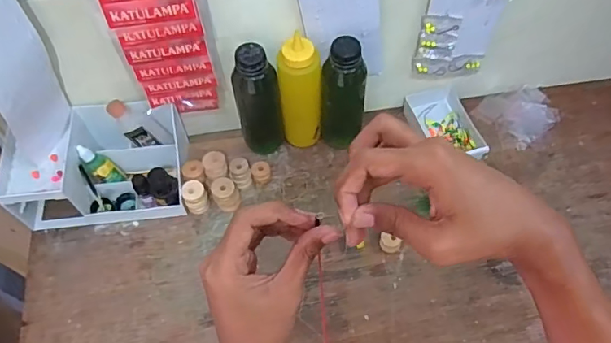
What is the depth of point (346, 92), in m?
0.686
